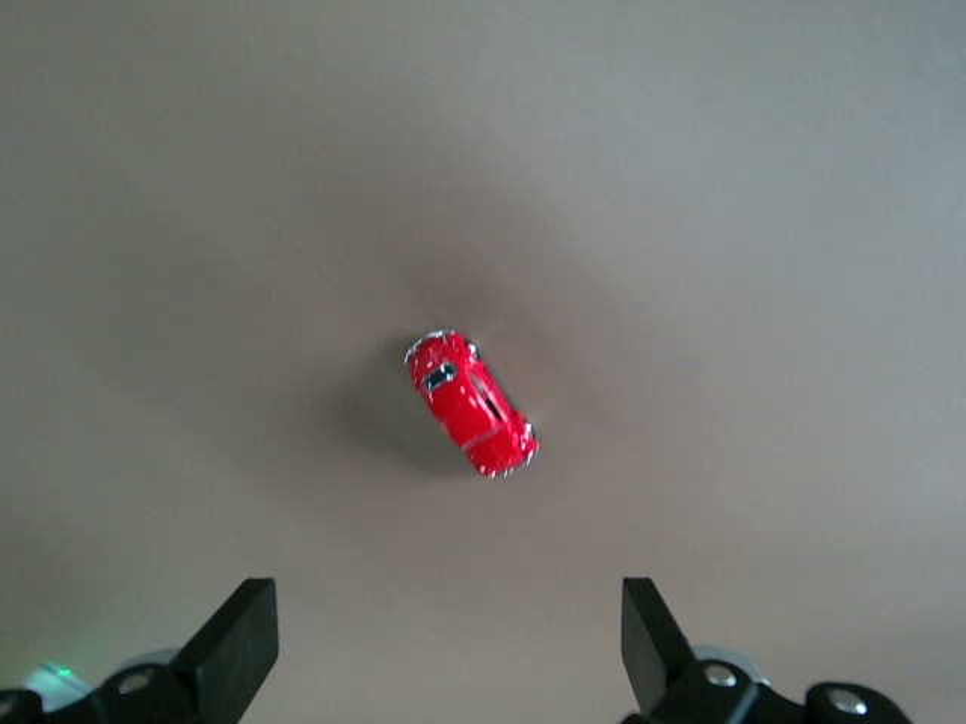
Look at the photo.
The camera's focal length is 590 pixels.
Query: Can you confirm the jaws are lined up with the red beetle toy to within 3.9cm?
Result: yes
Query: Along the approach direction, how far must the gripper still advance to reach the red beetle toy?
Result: 19.6cm
